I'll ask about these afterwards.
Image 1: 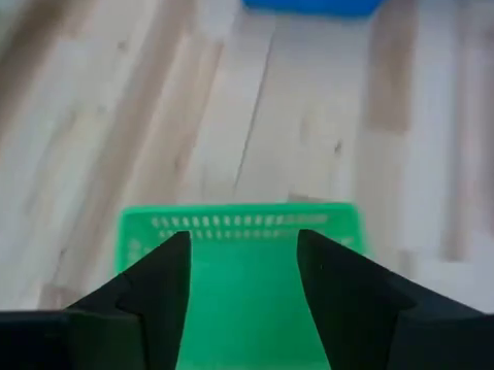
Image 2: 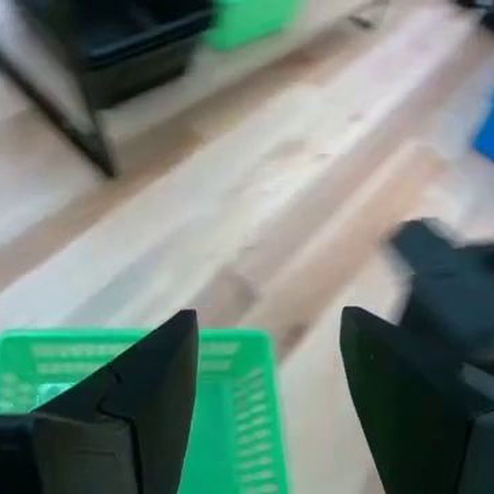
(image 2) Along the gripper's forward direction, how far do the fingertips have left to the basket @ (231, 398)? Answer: About 14.9 cm.
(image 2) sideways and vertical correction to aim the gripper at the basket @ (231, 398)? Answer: 0.9 cm left / 13.9 cm down.
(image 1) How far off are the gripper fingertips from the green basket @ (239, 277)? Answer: About 14.3 cm.
